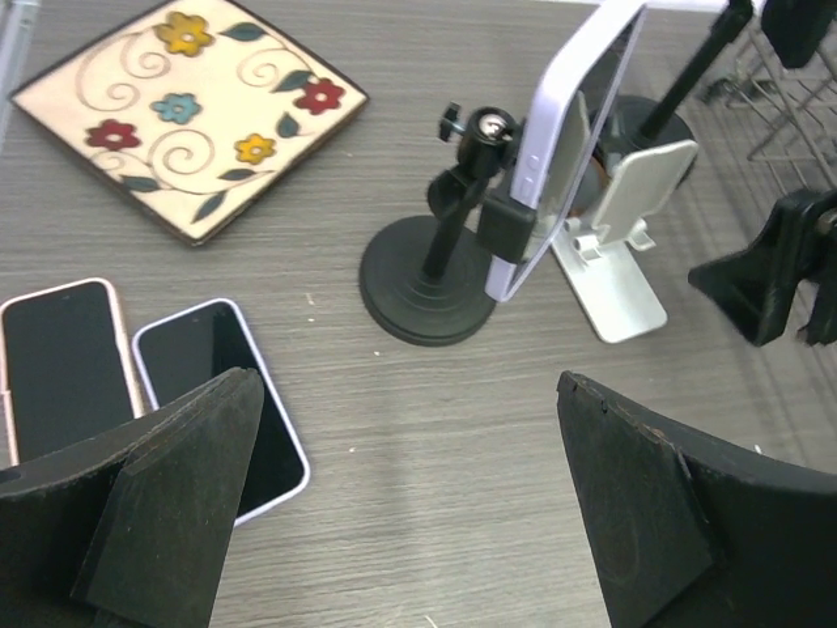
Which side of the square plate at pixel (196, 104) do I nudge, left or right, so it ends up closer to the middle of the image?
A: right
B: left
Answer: B
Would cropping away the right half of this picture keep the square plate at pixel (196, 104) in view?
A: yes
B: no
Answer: A
